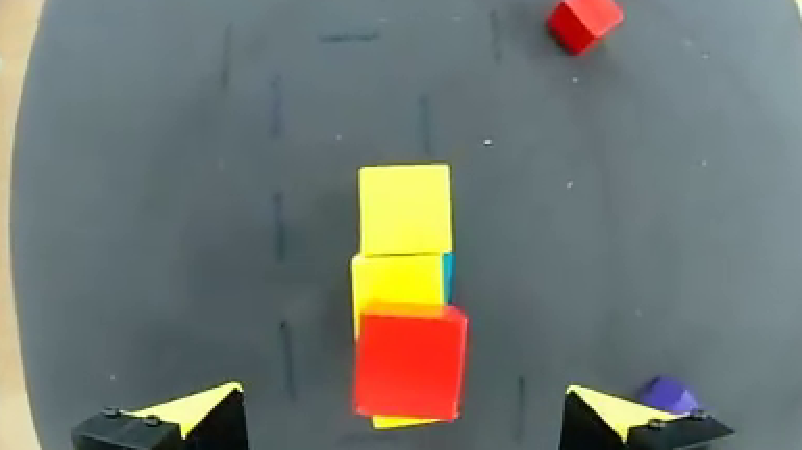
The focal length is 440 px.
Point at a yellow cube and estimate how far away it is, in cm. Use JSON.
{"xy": [403, 196], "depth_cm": 14.8}
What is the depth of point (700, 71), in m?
0.248
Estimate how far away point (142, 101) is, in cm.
23.3
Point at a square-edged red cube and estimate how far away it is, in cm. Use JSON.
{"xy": [411, 346], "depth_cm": 11.9}
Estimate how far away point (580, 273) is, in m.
0.240
